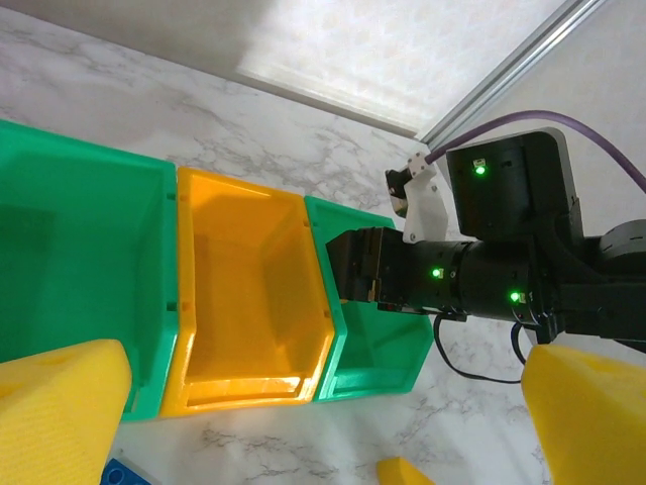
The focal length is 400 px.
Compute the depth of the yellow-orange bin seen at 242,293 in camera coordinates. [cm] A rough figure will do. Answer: Roughly 38 cm
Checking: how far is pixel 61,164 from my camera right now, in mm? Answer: Roughly 273 mm
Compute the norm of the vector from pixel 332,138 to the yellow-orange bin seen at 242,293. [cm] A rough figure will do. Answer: Roughly 34 cm
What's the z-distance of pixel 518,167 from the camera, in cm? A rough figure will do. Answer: Roughly 23 cm
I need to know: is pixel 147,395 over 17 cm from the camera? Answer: Yes
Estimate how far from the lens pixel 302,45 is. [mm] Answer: Roughly 571 mm
